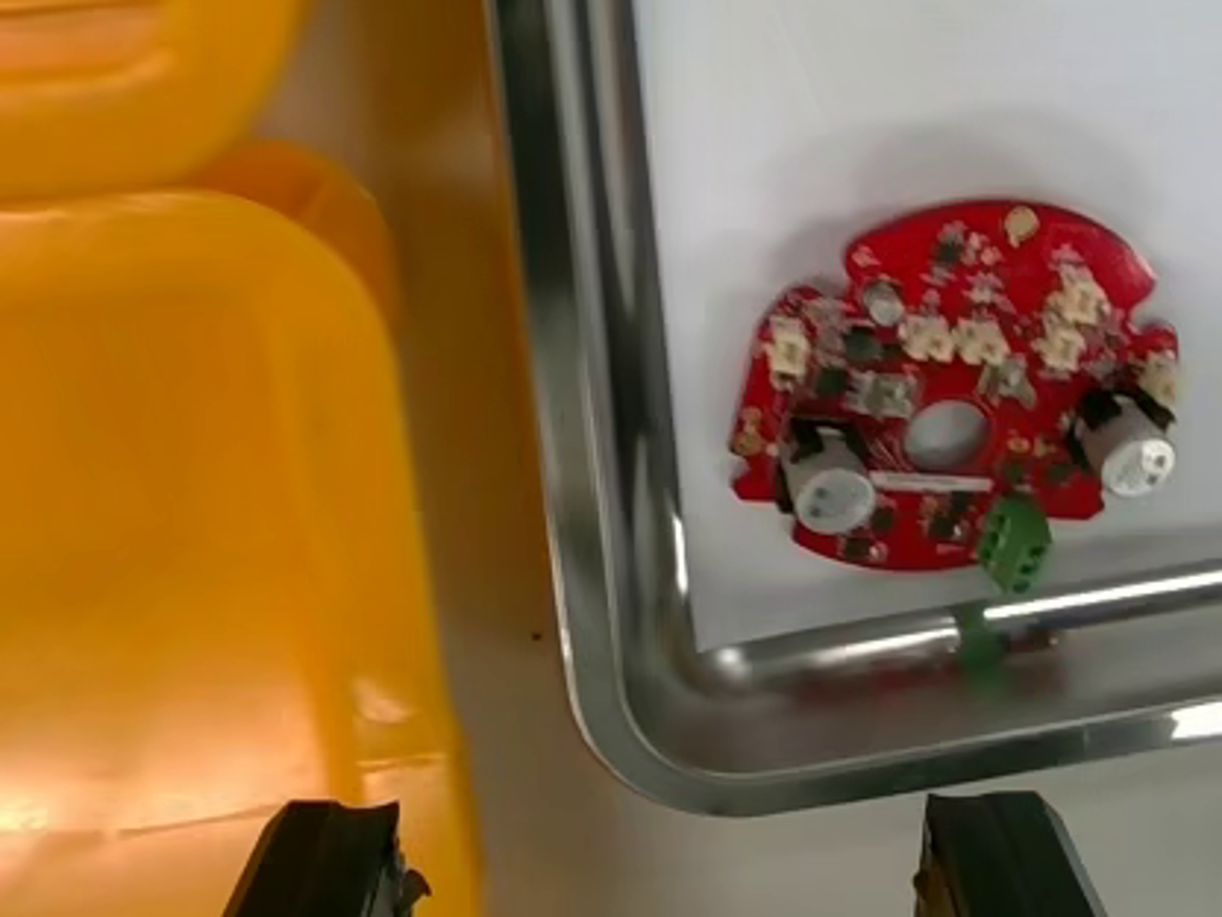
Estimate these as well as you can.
Quick one: depth of the board? A rough figure will do. Tell me briefly. -> Looks like 23 centimeters.
How wide should I open the fingers to get around the board? A rough figure will do. Tell me briefly. -> It's about 9 centimeters across.
